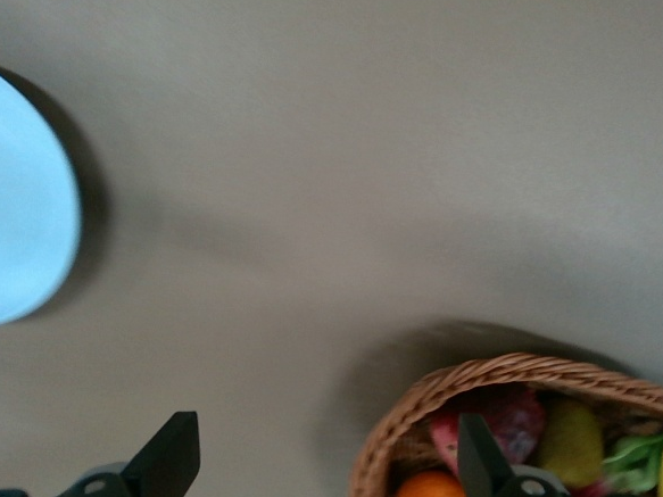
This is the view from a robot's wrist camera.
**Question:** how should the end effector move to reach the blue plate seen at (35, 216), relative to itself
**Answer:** Left by 229mm, up by 89mm, forward by 170mm

